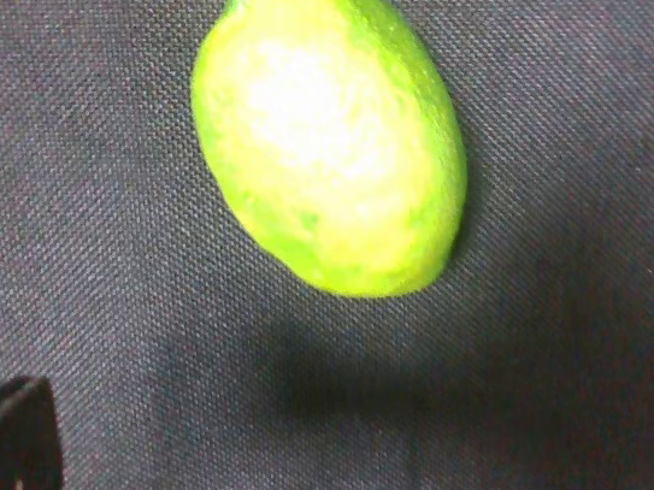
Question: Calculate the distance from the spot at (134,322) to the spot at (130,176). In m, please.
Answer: 0.047m.

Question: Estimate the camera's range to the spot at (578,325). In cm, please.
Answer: 25.1cm.

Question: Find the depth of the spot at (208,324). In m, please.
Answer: 0.238m.

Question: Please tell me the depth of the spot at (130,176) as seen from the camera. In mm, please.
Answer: 224mm.

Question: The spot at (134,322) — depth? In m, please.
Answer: 0.235m.

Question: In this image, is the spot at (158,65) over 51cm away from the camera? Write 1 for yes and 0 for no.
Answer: 0

